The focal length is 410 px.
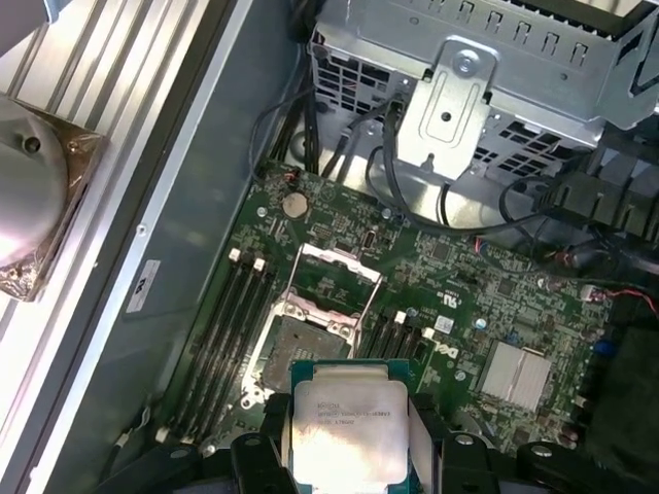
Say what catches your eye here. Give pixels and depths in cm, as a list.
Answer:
- cpu cover (341, 260): 32.8 cm

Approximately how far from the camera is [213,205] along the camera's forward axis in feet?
0.887

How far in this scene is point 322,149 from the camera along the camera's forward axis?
0.352m

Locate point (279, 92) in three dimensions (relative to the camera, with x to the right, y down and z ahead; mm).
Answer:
(-37, -125, 320)

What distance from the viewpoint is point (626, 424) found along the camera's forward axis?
268 millimetres

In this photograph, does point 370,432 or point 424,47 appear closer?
point 370,432

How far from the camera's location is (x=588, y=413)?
0.308 m

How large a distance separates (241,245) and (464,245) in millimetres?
180

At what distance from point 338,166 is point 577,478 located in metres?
0.289

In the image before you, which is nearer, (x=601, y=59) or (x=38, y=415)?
(x=38, y=415)

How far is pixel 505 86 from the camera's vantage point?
0.253m

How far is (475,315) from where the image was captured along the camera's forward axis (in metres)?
0.323

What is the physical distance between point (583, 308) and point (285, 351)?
23.9 centimetres

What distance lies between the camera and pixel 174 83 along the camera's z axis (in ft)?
0.608

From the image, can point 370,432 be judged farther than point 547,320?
No

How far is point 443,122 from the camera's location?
25.1 centimetres

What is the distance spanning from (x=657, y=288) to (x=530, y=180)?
0.388ft

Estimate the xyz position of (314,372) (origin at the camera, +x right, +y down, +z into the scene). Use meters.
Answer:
(-0.005, 0.045, 0.154)
